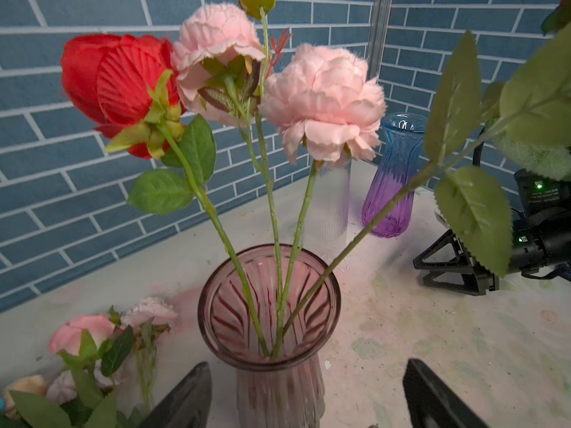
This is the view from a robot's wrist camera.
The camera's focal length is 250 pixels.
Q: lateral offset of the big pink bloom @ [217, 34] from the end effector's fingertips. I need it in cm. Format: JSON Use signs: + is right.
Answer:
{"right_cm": -6}
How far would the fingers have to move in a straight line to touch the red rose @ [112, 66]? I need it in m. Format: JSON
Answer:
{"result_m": 0.21}
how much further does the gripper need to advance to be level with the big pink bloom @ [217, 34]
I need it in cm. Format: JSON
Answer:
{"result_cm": 13}
